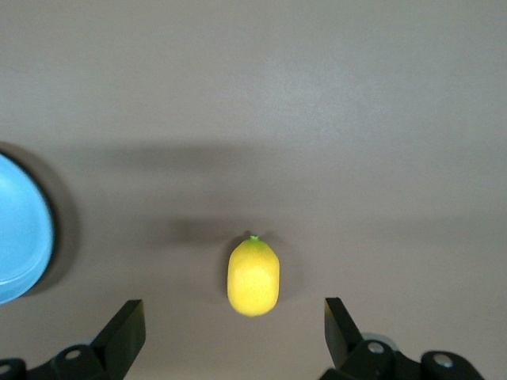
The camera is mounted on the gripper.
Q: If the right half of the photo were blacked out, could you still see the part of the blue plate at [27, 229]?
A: yes
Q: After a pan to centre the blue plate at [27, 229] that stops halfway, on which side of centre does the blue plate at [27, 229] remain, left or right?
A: left
